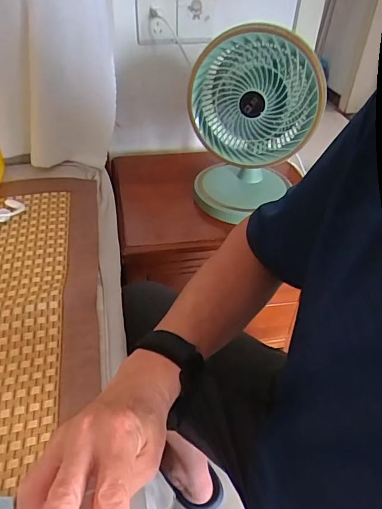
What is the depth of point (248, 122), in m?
0.697
